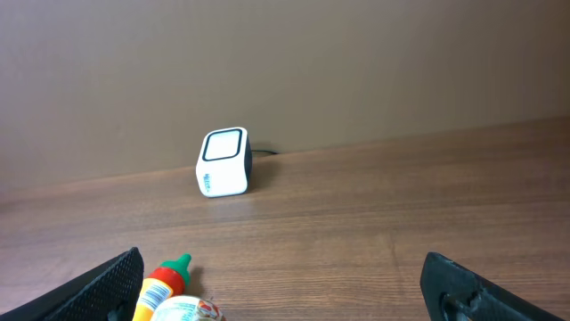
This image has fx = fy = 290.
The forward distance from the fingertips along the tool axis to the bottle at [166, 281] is 0.154 metres.
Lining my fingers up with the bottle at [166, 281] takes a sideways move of 0.125 metres to the left.
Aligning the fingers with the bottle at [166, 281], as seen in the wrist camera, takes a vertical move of 0.176 metres down.
